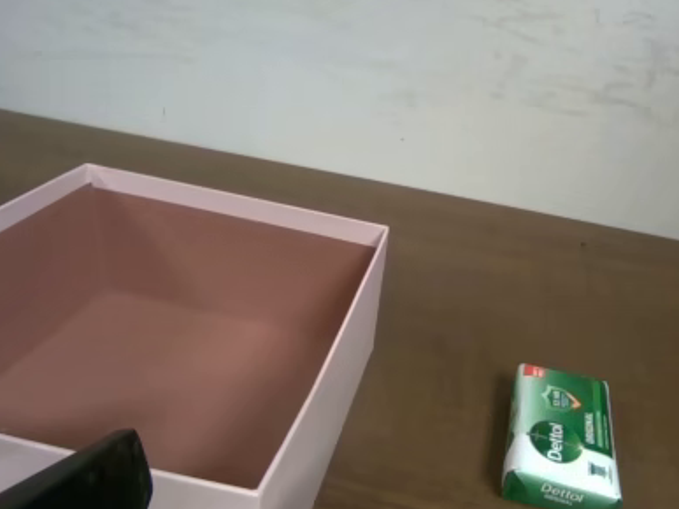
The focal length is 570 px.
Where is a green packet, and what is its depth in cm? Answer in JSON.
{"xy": [560, 464], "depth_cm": 28.6}
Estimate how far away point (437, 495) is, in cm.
29.0
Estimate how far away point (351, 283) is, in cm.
35.1
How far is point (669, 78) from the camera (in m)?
0.55
